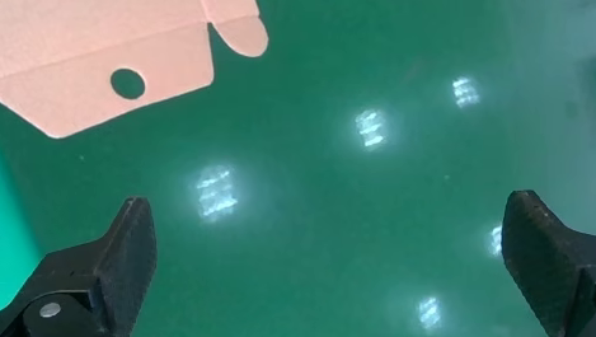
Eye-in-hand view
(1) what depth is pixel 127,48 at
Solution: 40.1 cm
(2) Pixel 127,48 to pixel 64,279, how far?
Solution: 32.1 cm
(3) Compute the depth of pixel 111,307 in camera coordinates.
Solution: 11.3 cm
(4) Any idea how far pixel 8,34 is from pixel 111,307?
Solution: 29.6 cm
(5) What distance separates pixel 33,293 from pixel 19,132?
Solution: 31.2 cm
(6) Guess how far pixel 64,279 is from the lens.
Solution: 10.9 cm
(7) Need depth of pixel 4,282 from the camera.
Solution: 36.7 cm
